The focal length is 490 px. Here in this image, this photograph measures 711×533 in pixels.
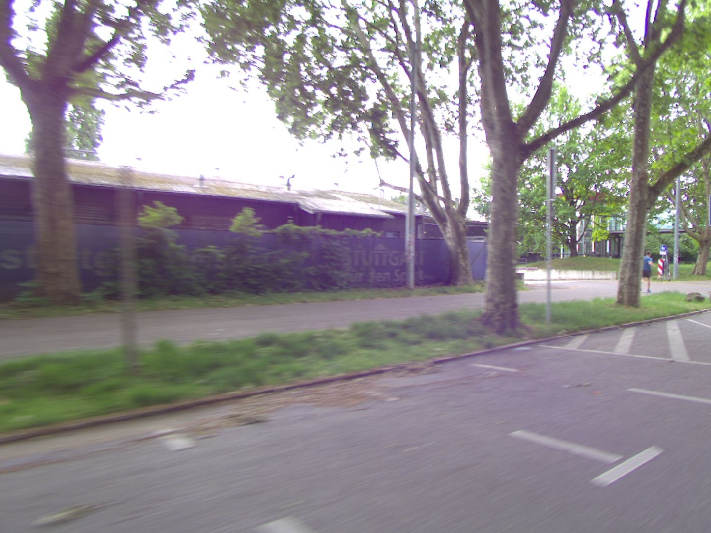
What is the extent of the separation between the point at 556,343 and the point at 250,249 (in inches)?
371

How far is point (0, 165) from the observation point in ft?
56.7

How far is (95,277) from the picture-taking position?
13.5 meters

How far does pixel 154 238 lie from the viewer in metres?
13.9

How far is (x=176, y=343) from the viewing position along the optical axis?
25.7 ft

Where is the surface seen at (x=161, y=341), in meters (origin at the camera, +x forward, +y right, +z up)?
(7.81, -2.97, -1.11)

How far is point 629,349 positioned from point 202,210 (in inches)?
640

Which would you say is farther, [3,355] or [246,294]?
[246,294]

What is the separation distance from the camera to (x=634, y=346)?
9.05 metres

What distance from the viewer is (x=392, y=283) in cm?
1942

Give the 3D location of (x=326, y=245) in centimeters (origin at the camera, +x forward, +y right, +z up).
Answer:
(1731, -100, 70)

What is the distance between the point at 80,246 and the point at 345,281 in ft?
27.1

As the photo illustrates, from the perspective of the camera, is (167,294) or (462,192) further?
(462,192)

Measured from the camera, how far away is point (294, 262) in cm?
1664

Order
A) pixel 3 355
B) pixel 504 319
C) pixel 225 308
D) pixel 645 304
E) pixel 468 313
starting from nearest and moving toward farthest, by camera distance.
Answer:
pixel 3 355 < pixel 504 319 < pixel 468 313 < pixel 225 308 < pixel 645 304

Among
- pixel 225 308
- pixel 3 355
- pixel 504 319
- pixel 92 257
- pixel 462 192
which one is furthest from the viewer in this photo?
pixel 462 192

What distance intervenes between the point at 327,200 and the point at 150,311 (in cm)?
1334

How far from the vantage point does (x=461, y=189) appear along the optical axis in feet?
67.0

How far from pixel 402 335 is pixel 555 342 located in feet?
11.1

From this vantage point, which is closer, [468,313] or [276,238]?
[468,313]

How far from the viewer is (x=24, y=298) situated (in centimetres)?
1130

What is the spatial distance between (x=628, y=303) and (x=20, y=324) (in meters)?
15.4

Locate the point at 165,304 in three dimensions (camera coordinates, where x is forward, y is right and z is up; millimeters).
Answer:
(12702, -4738, -915)
